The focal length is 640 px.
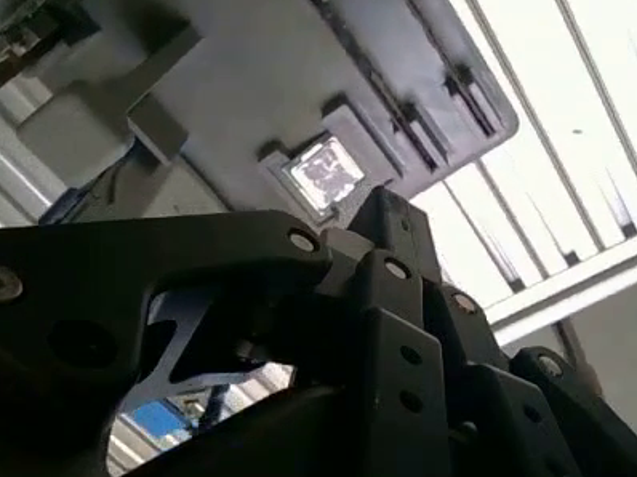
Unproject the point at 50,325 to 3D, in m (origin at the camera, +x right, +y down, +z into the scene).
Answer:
(-0.030, 0.010, 0.073)

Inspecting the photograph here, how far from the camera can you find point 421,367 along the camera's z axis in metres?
0.088

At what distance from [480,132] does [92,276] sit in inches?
11.77

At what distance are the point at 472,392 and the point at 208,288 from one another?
0.141 ft

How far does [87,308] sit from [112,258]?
0.011 metres

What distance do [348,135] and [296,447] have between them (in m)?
0.290

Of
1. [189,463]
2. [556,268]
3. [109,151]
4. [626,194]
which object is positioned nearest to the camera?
[189,463]

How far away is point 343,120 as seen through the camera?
1.145 feet

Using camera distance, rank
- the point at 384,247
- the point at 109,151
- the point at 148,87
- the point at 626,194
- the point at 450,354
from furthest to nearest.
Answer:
the point at 626,194, the point at 148,87, the point at 109,151, the point at 384,247, the point at 450,354

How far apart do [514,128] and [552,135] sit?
1.09 inches

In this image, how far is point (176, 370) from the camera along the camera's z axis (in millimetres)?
99

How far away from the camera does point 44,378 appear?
6.6 cm

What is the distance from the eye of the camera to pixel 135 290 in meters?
0.083

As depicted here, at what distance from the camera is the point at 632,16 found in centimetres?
32.1

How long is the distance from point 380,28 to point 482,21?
55mm

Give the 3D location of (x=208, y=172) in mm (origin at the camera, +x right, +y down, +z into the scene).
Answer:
(-64, -39, 381)

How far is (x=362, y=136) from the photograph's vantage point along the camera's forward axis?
0.353 metres

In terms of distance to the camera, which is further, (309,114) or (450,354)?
(309,114)

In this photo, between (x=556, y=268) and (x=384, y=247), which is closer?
(x=384, y=247)

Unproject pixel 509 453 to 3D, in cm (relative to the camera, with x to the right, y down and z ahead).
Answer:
(2.5, 2.8, 8.0)

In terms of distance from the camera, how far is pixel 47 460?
0.230 ft

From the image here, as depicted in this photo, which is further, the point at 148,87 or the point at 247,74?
the point at 247,74

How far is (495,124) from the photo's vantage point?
343 millimetres
